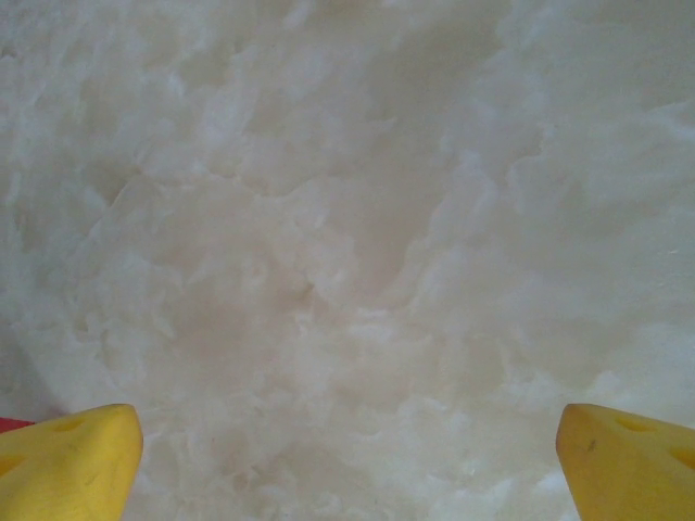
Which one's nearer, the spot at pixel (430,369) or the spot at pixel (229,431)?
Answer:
Pretty sure it's the spot at pixel (430,369).
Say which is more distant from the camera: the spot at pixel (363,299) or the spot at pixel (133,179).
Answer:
That's the spot at pixel (133,179).
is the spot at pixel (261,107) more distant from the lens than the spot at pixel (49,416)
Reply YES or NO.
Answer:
NO
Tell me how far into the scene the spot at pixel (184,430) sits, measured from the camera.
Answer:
21.2 cm.
